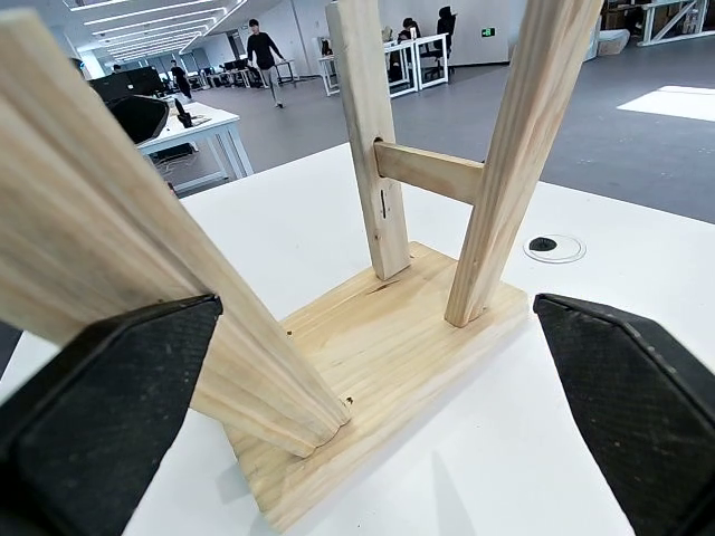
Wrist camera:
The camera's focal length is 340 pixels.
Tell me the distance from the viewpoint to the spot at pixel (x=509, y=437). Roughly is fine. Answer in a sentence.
The z-distance from the camera to the spot at pixel (x=509, y=437) is 21 cm.
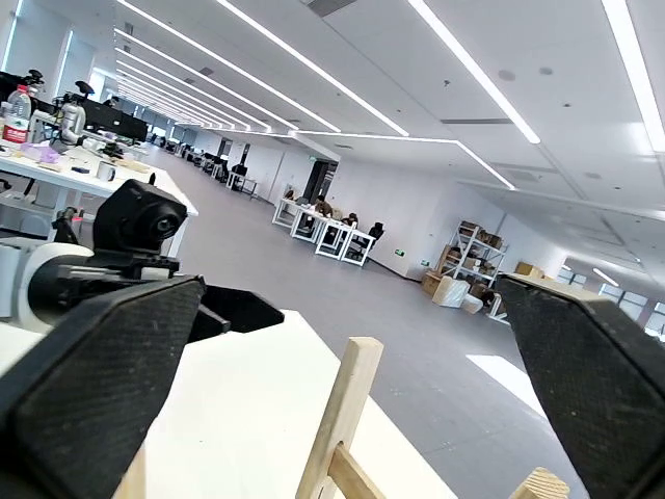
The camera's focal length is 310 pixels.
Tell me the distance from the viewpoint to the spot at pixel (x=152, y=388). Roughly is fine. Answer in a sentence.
The z-distance from the camera to the spot at pixel (x=152, y=388) is 7 cm.
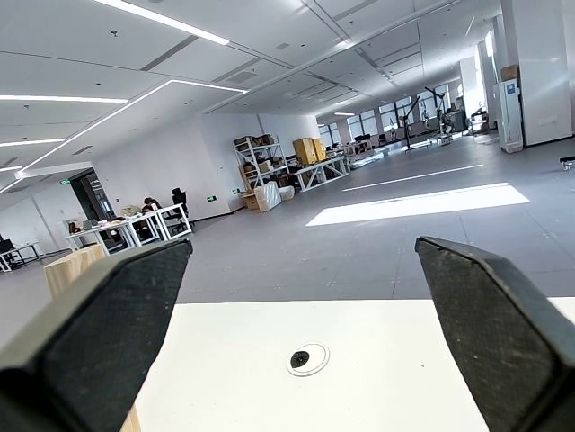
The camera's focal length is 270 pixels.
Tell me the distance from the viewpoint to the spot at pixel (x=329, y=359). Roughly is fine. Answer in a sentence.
The z-distance from the camera to the spot at pixel (x=329, y=359) is 34 cm.
